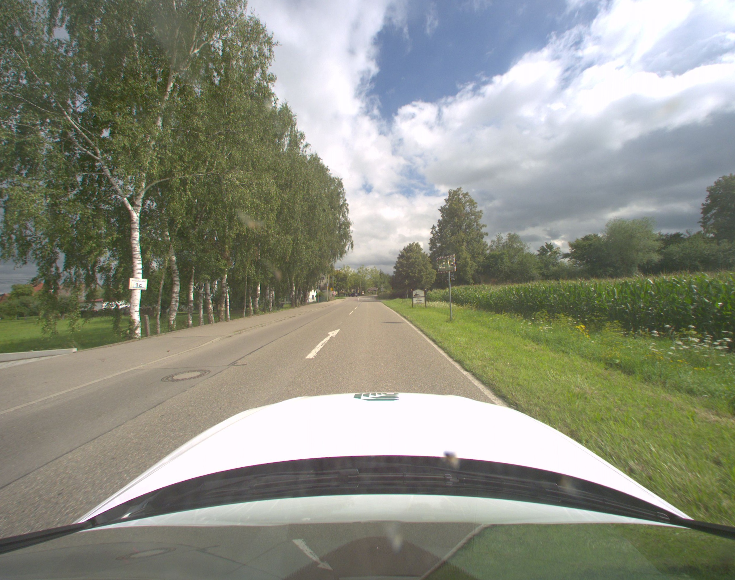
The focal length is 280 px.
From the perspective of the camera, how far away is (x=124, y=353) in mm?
7122

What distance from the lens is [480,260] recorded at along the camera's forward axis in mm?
58583

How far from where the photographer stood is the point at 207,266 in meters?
11.9

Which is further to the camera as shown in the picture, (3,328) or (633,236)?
(633,236)

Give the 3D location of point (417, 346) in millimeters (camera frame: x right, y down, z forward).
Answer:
(1184, 1529, 7287)

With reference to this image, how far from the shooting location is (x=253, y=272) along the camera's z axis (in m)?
18.2

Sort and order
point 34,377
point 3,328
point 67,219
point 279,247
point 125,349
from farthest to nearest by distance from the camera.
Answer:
point 3,328
point 279,247
point 67,219
point 125,349
point 34,377

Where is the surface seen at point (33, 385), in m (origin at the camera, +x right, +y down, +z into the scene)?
(-5.79, 1.64, 4.69)

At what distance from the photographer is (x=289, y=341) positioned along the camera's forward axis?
27.3 feet

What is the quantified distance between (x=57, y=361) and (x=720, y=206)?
85476 mm

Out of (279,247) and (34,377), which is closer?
(34,377)

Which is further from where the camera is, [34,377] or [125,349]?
[125,349]

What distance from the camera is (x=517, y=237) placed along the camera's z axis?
59244 mm

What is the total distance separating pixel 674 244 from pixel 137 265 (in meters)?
73.5

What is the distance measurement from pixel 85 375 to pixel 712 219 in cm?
8745

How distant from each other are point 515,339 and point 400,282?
42466mm

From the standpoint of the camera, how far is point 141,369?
18.8 feet

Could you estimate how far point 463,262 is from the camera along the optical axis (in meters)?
52.0

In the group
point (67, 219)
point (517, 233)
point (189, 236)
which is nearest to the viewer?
point (67, 219)

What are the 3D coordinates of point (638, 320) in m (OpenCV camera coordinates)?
(8.72, 1.03, 9.03)

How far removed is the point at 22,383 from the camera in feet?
15.7

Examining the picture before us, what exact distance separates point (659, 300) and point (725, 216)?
7330cm

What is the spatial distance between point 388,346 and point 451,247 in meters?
50.8
